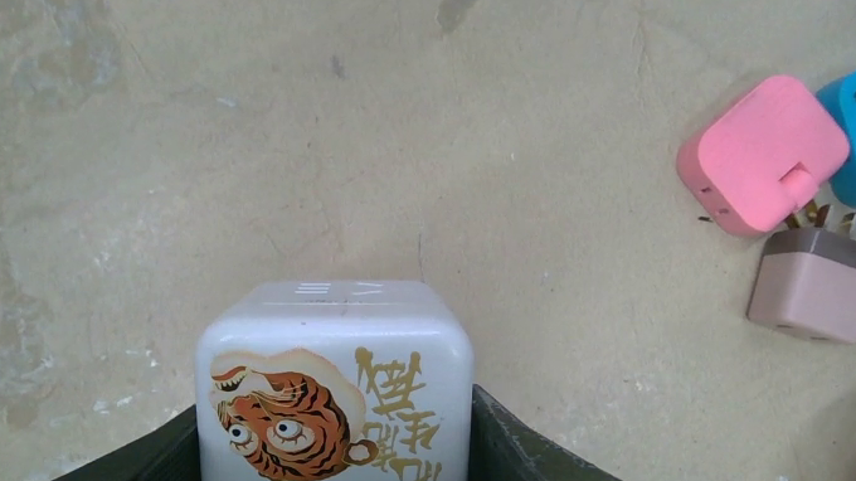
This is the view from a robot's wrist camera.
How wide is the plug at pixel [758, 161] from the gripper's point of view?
2.7 inches
